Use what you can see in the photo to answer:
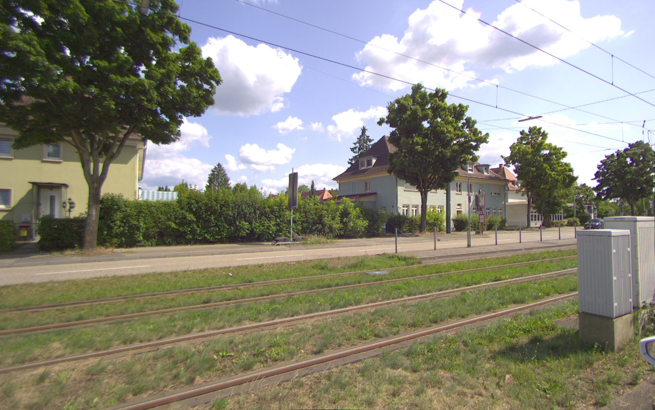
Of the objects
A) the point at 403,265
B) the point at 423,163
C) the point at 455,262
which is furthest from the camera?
the point at 423,163

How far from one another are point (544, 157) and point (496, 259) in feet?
117

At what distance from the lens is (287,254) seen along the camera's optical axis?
12.3 m

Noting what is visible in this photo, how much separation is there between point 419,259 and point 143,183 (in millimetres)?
20201

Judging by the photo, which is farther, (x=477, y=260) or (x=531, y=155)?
(x=531, y=155)

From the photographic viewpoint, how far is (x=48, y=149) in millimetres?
20079

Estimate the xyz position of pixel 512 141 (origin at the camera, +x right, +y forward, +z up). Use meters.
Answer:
(22.48, 41.37, 7.76)

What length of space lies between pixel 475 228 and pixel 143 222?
26.4 metres

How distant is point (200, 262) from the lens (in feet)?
29.8

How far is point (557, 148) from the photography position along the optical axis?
41.1 metres

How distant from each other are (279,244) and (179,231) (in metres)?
6.08

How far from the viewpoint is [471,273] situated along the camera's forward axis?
322 inches

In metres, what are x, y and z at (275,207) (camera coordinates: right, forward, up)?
(-3.55, 21.74, 0.00)

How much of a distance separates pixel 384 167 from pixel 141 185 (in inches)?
914

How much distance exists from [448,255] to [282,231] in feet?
33.5

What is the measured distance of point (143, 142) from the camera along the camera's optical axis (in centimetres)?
2517

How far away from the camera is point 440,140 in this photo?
27.3 meters

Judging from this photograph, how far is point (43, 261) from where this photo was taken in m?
10.8

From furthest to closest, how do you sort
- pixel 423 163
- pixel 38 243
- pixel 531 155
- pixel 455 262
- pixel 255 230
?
pixel 531 155 → pixel 423 163 → pixel 255 230 → pixel 38 243 → pixel 455 262

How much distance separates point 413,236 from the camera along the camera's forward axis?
23.3m

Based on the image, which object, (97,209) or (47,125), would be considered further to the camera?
(97,209)

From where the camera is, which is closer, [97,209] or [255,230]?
[97,209]

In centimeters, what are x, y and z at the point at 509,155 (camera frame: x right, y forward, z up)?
(2282, 4277, 639)
